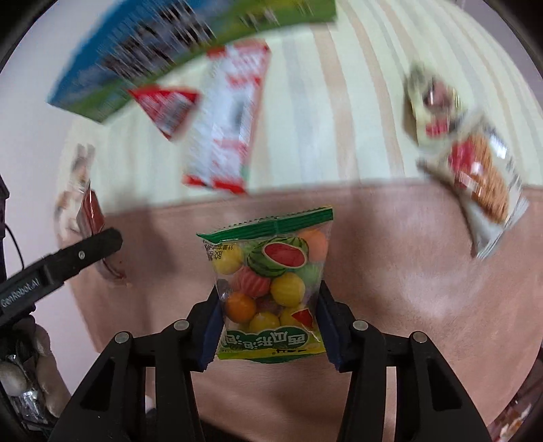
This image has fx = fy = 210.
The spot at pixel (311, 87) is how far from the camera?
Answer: 12.6 centimetres
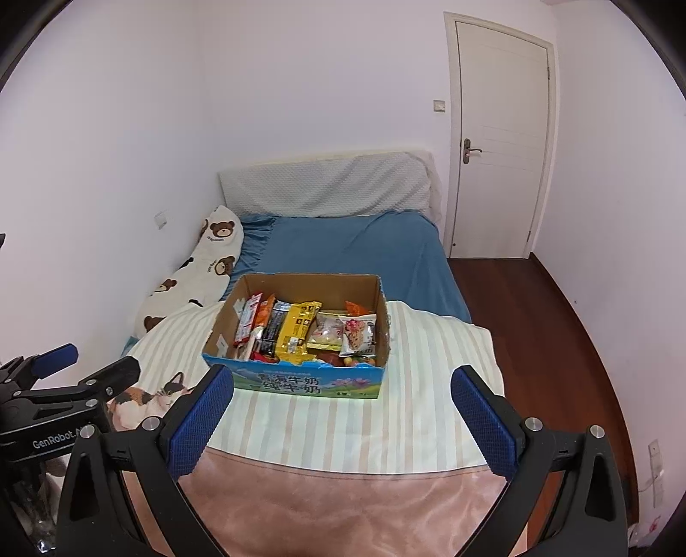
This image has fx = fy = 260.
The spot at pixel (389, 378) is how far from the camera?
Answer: 49.8 centimetres
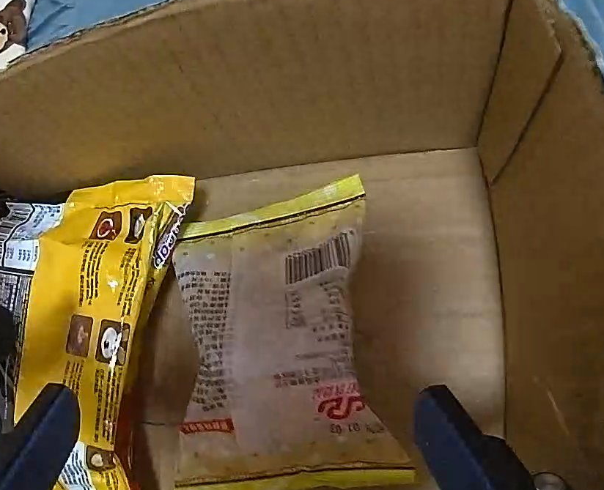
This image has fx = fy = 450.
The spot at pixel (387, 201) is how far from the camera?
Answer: 19.1 centimetres
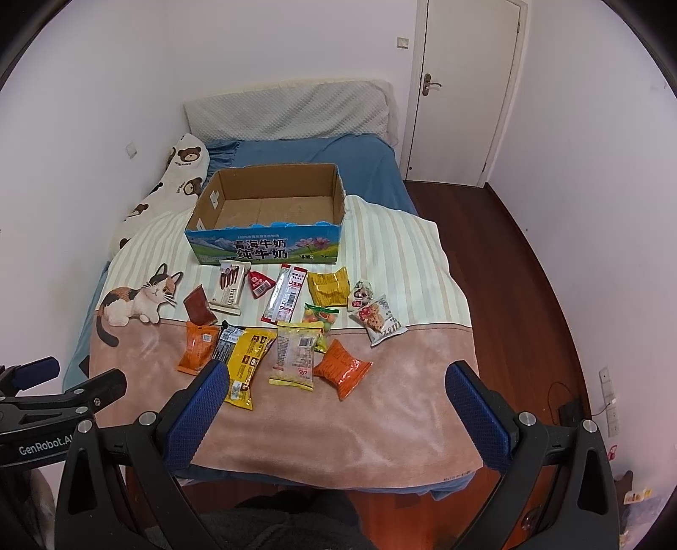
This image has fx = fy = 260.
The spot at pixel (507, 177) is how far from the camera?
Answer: 176.9 centimetres
